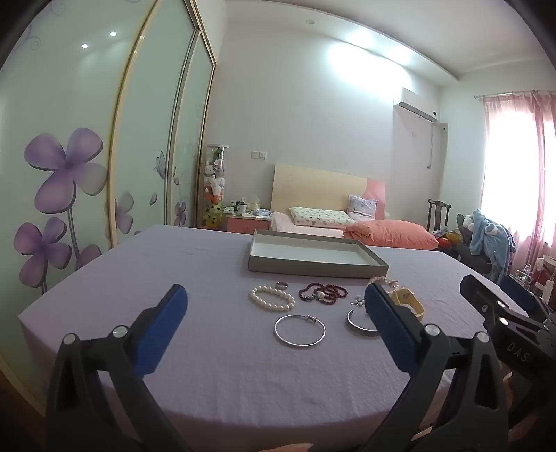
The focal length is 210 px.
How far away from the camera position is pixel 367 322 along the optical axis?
29.5 cm

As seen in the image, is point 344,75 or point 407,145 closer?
point 344,75

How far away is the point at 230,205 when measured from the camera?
2469 millimetres

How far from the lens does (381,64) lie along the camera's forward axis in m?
2.168

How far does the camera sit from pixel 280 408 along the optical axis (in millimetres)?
150

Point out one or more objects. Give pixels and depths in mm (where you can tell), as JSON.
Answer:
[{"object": "pearl bracelet", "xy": [272, 298]}, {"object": "silver cuff", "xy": [361, 322], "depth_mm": 297}, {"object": "table", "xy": [195, 264], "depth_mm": 423}, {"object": "thin silver bangle", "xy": [300, 330]}, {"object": "dark red bead string", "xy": [323, 291]}, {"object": "shallow grey tray", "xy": [315, 266], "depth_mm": 436}]

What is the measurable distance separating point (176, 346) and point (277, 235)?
45.7 cm

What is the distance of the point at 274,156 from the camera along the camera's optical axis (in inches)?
94.44

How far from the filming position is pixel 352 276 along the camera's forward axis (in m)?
0.447

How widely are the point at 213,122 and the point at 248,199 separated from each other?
1028 mm

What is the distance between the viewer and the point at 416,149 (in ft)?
8.308

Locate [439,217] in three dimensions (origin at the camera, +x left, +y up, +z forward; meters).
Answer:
(-2.201, 0.129, 2.278)

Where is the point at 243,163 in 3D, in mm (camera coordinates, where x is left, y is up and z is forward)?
(397, 739, 2382)

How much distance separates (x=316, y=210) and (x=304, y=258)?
190.7cm

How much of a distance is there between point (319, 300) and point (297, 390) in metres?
0.192

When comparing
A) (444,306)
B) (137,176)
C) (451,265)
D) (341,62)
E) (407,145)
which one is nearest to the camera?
(444,306)

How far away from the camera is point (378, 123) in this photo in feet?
7.872

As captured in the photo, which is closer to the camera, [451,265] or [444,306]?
[444,306]
